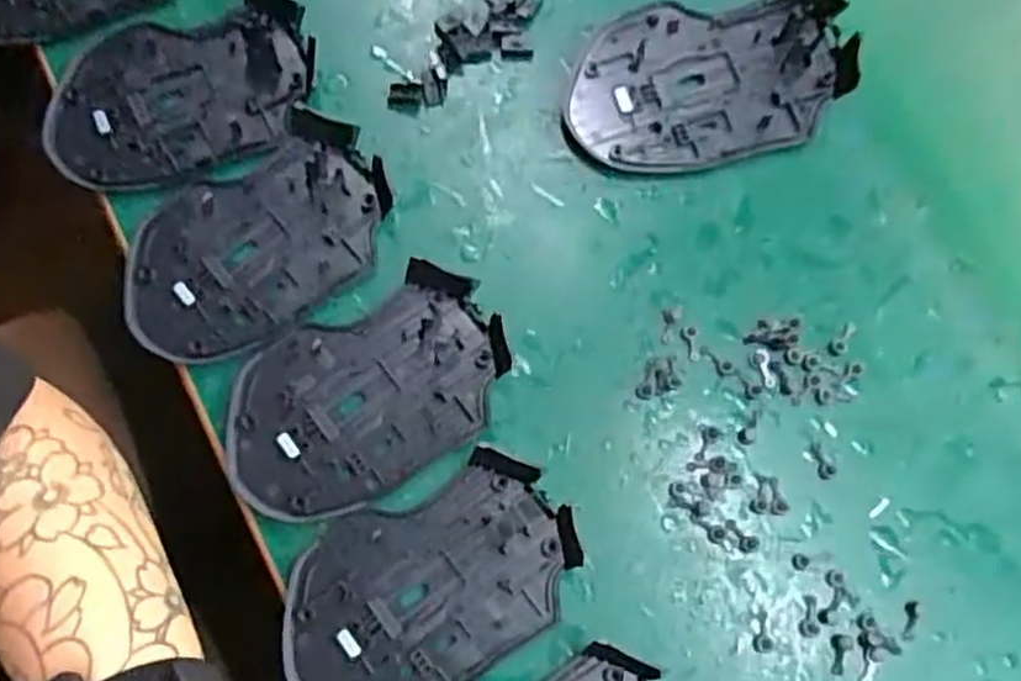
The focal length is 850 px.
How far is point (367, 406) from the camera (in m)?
0.326
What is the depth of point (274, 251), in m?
0.339
